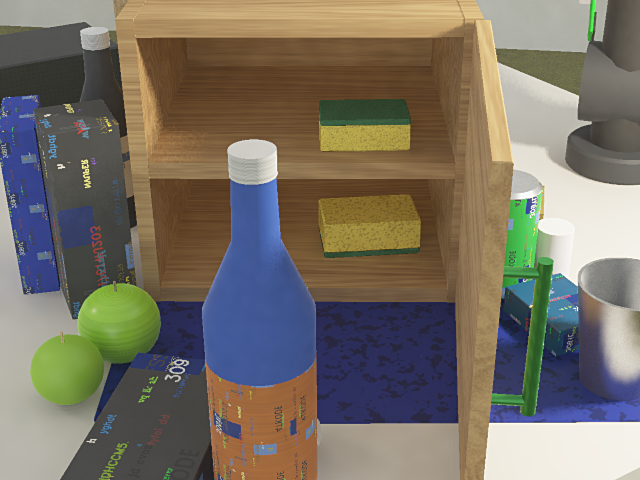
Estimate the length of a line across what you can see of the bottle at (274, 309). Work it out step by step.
Physical size ≈ 7.4 cm
Edges: (202, 311), (315, 309)
Size in pixels = √((315 − 202)² + (311 − 309)²) = 113 px
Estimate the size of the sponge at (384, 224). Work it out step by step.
Physical size ≈ 10.8 cm
Edges: (319, 228), (420, 223)
Size in pixels = √((420 − 319)² + (228 − 223)²) = 101 px
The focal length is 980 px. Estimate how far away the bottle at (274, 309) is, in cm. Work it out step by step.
Depth = focal length × physical size / size in pixels = 980 × 7.4 / 113 = 64.2 cm
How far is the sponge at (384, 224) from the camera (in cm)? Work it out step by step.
Depth = focal length × physical size / size in pixels = 980 × 10.8 / 101 = 104.8 cm
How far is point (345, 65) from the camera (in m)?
1.19
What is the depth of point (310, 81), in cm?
114.0
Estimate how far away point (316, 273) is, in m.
1.03
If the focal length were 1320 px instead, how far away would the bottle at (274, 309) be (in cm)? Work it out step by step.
Depth = focal length × physical size / size in pixels = 1320 × 7.4 / 113 = 86.4 cm
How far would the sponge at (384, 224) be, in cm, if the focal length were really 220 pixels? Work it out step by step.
Depth = focal length × physical size / size in pixels = 220 × 10.8 / 101 = 23.5 cm
